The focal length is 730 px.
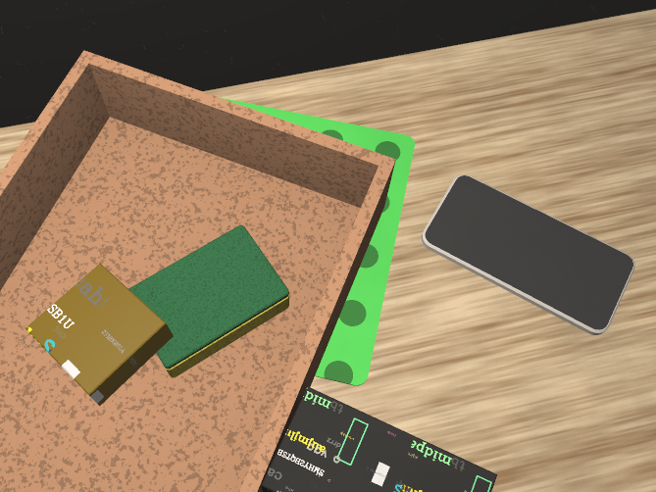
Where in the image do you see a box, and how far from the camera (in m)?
[100,333], 0.483 m

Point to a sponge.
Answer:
[213,298]

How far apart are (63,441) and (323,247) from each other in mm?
241

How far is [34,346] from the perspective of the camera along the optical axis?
21.11 inches

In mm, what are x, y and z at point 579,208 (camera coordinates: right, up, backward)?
(207, 31, -612)

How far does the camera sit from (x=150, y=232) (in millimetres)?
580

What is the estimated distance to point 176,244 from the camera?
22.70 inches

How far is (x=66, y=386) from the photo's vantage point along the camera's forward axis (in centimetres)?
52.5

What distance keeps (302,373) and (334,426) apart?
0.128 feet

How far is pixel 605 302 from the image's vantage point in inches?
22.37

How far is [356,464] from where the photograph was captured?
17.39 inches

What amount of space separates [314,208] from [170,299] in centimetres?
14.4

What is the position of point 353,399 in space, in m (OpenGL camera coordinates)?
(0.019, -0.113, -0.536)

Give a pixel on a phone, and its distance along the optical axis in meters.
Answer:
(529, 254), 0.583 meters

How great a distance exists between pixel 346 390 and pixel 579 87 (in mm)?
350

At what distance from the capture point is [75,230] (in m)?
0.58

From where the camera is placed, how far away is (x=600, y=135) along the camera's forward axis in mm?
643
